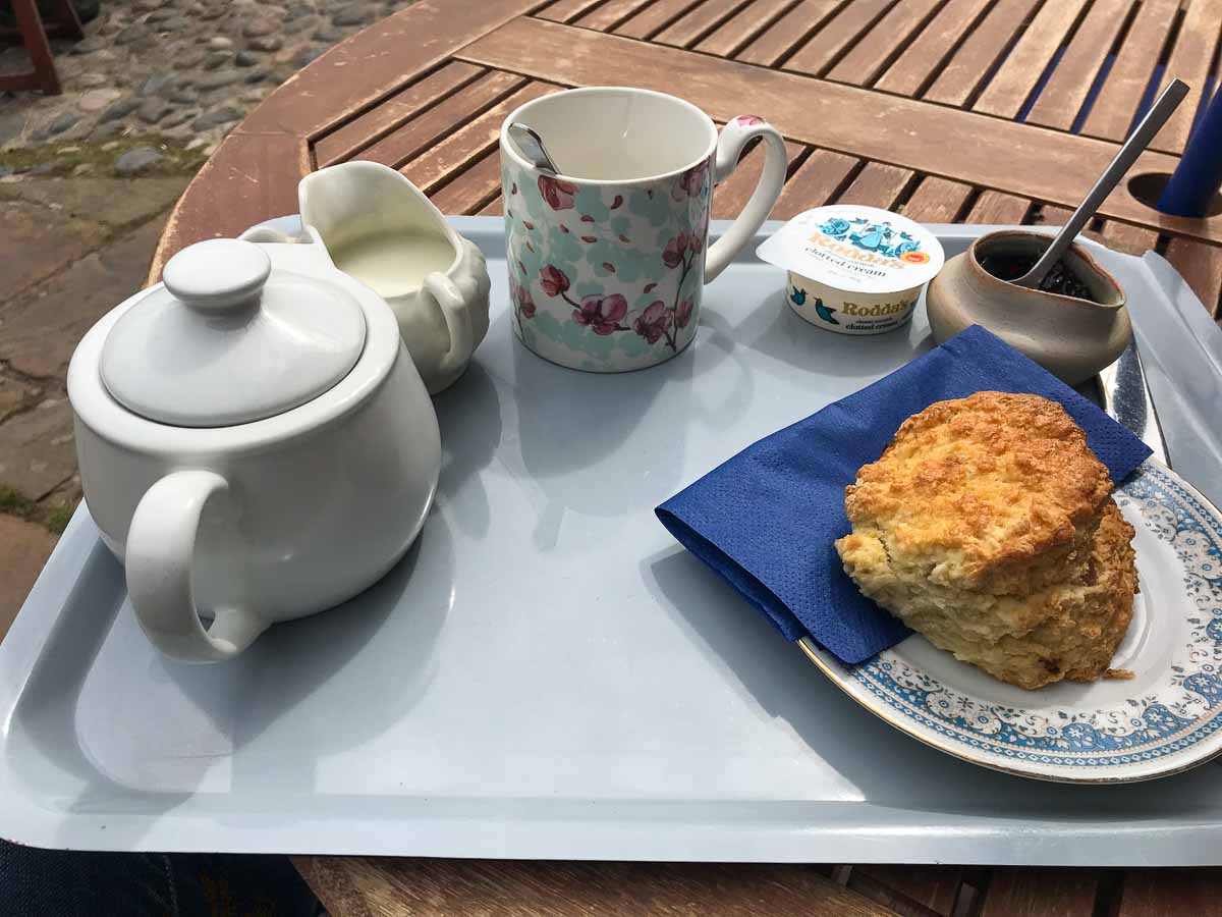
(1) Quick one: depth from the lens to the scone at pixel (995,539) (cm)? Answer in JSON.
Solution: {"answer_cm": 37.5}
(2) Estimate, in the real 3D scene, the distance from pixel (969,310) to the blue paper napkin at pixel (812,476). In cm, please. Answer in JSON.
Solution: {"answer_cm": 11.1}
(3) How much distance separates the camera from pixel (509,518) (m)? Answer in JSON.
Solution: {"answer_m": 0.443}
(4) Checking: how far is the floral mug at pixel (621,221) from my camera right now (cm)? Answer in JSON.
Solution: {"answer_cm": 45.6}
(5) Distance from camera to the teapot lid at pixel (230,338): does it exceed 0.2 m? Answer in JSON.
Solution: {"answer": true}
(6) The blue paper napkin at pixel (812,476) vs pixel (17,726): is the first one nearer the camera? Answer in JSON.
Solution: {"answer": false}
